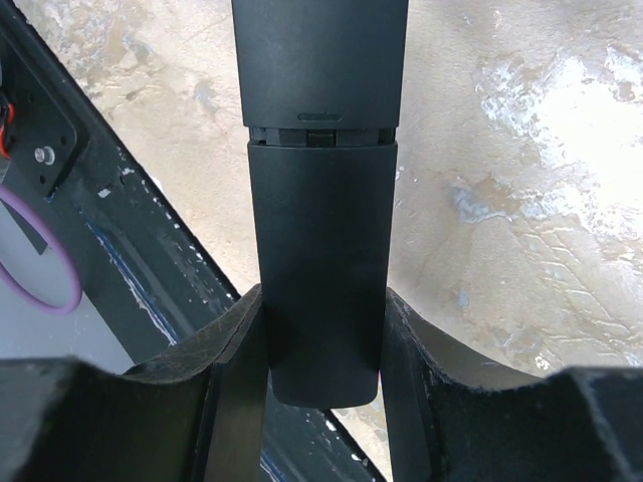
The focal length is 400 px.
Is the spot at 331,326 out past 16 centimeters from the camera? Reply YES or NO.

NO

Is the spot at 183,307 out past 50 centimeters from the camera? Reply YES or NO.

NO

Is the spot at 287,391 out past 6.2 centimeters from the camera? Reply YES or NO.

YES

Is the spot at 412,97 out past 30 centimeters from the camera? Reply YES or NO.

NO

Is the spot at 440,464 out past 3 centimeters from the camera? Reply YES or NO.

YES

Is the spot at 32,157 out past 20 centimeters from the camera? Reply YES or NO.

YES

